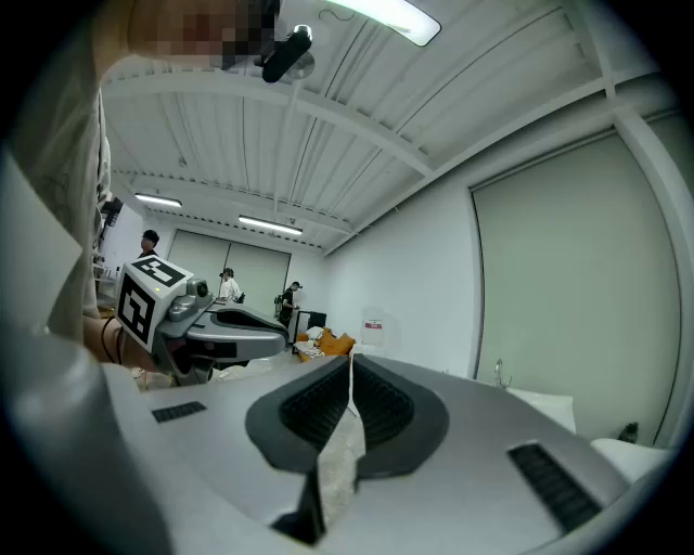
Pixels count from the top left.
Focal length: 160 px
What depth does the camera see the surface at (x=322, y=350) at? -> I'd say 287.6 cm.
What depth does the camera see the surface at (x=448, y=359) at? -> I'd say 113.5 cm.
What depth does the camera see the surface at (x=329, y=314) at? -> I'd say 388.6 cm.
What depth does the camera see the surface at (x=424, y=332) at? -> I'd say 142.4 cm.
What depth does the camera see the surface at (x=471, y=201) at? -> I'd say 130.8 cm.
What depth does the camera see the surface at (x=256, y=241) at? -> I'd say 414.2 cm.
